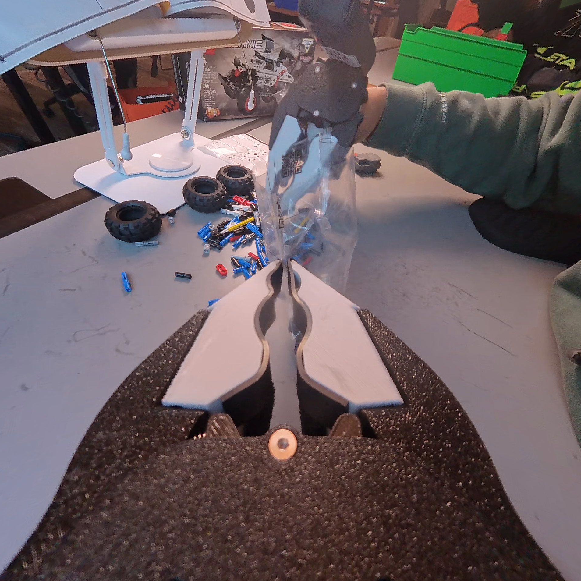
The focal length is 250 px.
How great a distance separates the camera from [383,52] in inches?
38.70

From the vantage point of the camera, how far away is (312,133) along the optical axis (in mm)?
278

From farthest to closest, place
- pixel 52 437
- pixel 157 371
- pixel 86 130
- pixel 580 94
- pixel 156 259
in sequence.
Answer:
1. pixel 86 130
2. pixel 580 94
3. pixel 156 259
4. pixel 52 437
5. pixel 157 371

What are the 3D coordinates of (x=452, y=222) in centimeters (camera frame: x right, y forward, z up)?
(25.3, 38.3, 10.6)

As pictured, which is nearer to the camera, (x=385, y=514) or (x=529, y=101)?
(x=385, y=514)

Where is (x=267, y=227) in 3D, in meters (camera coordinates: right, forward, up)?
(-0.014, 0.145, 0.037)

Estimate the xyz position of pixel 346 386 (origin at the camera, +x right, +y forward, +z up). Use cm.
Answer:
(1.6, 6.9, -2.7)

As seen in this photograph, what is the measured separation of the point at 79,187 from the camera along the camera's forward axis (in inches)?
13.07

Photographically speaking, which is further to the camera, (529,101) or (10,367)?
(529,101)

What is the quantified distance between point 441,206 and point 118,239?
47.4 cm

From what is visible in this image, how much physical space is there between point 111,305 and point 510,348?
0.394m

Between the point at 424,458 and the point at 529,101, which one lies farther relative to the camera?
the point at 529,101

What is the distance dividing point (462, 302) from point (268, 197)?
259mm

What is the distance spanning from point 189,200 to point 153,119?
32.6 cm

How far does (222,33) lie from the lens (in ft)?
0.970

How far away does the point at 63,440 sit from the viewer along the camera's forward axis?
6.42 inches

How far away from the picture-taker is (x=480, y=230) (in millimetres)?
369

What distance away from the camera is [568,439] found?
20.1 centimetres

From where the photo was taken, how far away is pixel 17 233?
0.883ft

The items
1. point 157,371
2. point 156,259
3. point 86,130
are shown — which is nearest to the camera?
point 157,371

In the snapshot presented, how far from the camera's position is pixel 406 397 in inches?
2.60

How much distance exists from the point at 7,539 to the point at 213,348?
0.600 feet

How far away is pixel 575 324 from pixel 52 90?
86.66 inches
